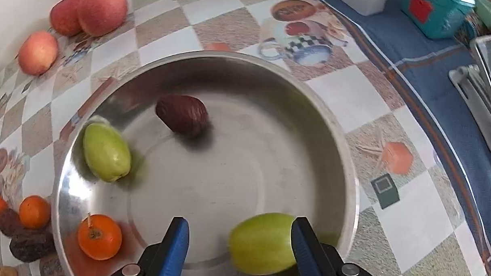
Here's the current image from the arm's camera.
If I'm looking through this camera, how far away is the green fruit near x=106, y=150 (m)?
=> 0.172 metres, roughly.
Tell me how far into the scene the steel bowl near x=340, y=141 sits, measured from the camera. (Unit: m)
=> It's roughly 0.153 metres from the lens.
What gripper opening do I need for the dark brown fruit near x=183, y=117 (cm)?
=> About 3.3 centimetres across.
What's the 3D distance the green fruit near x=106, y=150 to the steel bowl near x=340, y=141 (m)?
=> Looks like 0.170 metres.
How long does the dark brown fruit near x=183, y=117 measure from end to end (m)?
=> Probably 0.048 metres.
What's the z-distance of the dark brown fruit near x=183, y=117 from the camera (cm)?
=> About 18.7 centimetres from the camera.
